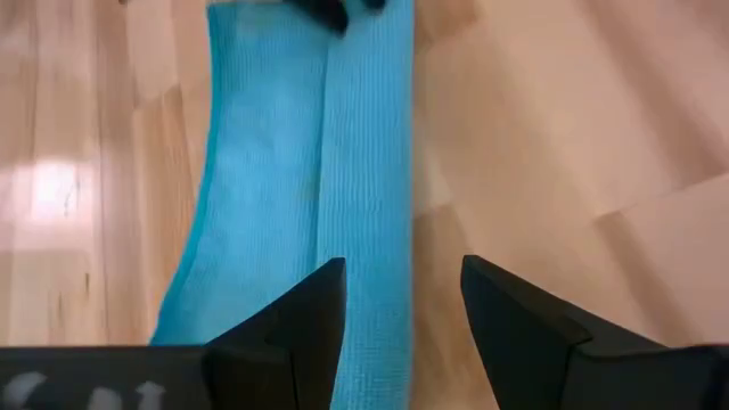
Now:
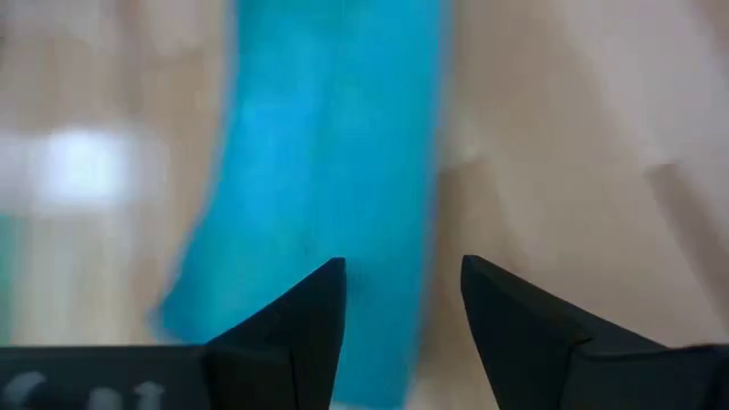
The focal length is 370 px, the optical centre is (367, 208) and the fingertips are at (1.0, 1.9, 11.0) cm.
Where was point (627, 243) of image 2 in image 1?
[581, 282]
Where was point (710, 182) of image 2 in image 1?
[646, 229]
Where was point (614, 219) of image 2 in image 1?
[570, 261]
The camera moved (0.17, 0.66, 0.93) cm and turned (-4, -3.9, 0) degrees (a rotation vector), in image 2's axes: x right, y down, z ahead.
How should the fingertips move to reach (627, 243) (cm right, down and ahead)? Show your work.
In image 1: (581, 282)
Lens distortion: small, but the point shifts too little to triangulate reliably
Depth by eye ≈ 11.4 cm
Right of the camera = (x - centre x) × depth / focal length = (627 - 367) × 11.4 / 370 = 8.0 cm
Down from the camera = (y - centre y) × depth / focal length = (243 - 208) × 11.4 / 370 = 1.1 cm
From the fingertips = (right, down, depth) - fingertips = (8.0, 1.1, 11.4) - (1.0, 1.9, 11.0) = (7.0, -0.8, 0.4) cm
Between the fingers? no
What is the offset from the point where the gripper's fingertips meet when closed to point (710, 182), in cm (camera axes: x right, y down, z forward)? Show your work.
In image 1: (646, 229)
Lens distortion: small
Corrected for the turn = (646, 229) rotated by (4, 3.9, 0) degrees = (687, 204)
Parallax in x = 687 - 710 = -23 px
Pixels from centre = 687 - 367 = 320 px
Depth = (focal length × move right - pixels from centre × move ahead) / parallax = (370 × 0.17 - 320 × 0.93) / (-23) = (62.9 - 297.6) / (-23) = -234.7 / (-23) = 10.2 cm
Right of the camera = (x - centre x) × depth / focal length = (710 - 367) × 10.2 / 370 = 9.5 cm
Down from the camera = (y - centre y) × depth / focal length = (182 - 208) × 10.2 / 370 = -0.7 cm
From the fingertips = (right, down, depth) - fingertips = (9.5, -0.7, 10.2) - (1.0, 1.9, 11.0) = (8.5, -2.6, -0.8) cm
Between the fingers? no
